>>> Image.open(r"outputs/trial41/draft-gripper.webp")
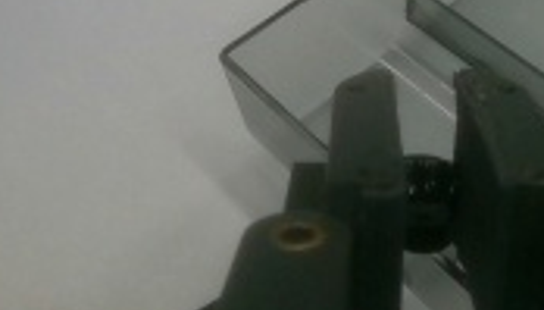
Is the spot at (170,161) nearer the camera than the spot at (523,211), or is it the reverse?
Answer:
spot at (523,211)
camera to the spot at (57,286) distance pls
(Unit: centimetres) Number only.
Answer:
18.8
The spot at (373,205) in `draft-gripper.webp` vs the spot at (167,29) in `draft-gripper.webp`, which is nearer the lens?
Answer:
spot at (373,205) in `draft-gripper.webp`
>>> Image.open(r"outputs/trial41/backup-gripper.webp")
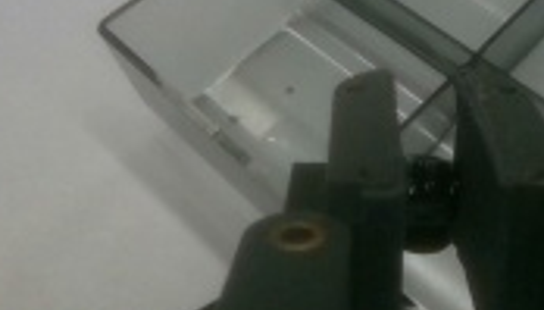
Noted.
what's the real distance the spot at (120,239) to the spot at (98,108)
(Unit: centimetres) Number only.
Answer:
4.2
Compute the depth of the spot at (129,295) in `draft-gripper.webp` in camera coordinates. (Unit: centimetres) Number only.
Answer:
18.3
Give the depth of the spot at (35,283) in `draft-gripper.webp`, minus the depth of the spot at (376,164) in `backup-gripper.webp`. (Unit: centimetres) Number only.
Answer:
10.8
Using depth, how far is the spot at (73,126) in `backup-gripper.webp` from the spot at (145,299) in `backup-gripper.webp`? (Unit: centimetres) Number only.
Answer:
5.7
